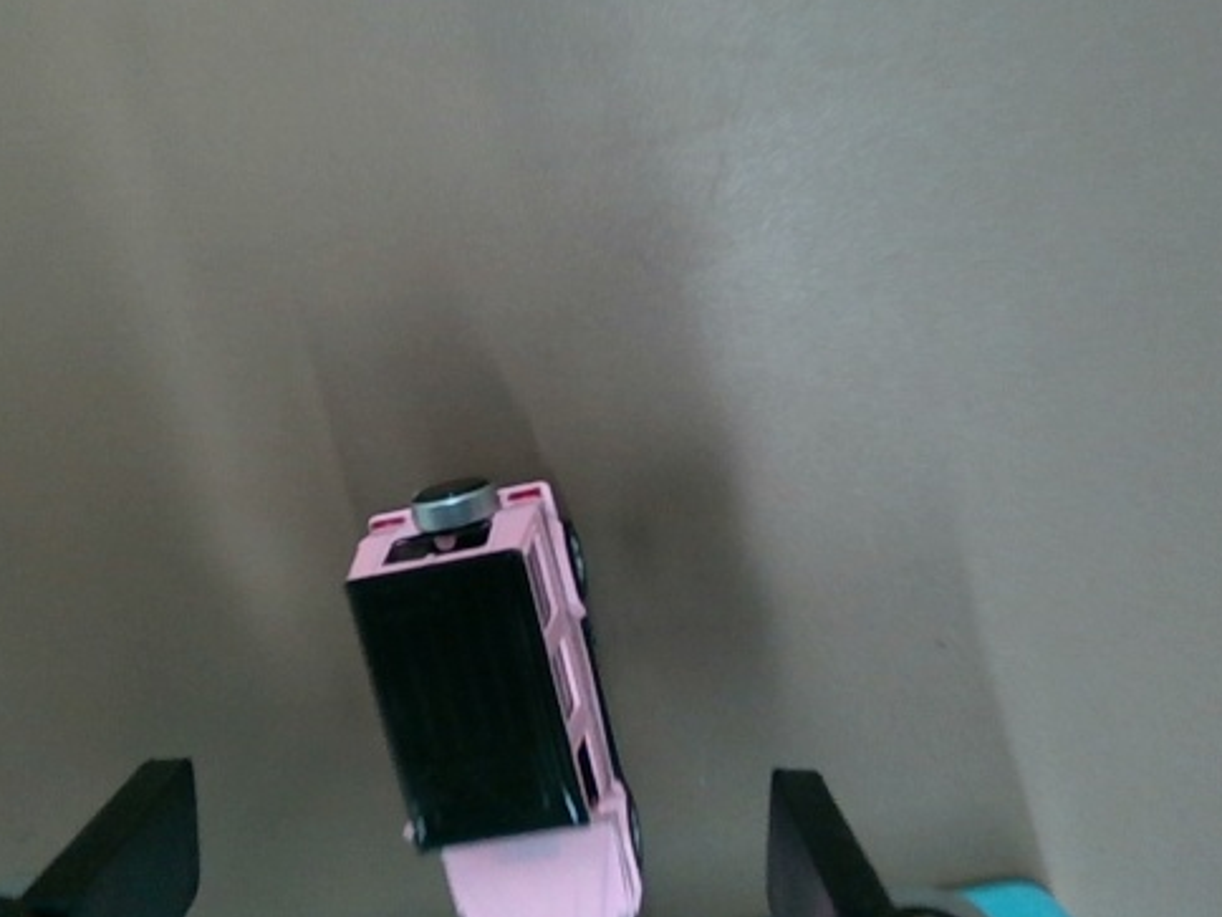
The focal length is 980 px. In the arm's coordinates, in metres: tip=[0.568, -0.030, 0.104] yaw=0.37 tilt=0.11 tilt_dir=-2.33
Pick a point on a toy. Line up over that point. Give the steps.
Toy: pixel (463, 577)
Going straight down, the gripper lands at: (524, 684)
Offset right in the image ≈ -0.012 m
Offset up in the image ≈ 0.024 m
Image right, in the arm's axes = (cos(yaw), sin(yaw)) = (cos(0.37), sin(0.37)) = (0.932, 0.362)
Image up, in the arm's axes = (-sin(yaw), cos(yaw)) = (-0.362, 0.932)
Move = offset right × image right + offset up × image up = -0.012 × (0.932, 0.362) + 0.024 × (-0.362, 0.932) = (-0.020, 0.018) m
Goal = tip + move = (0.568, -0.030) + (-0.020, 0.018) = (0.548, -0.012) m
Length of the move = √((-0.020)² + 0.018²) = 0.027 m
Already lined up (within 0.02 m)? 0.027 ≥ 0.02, so no
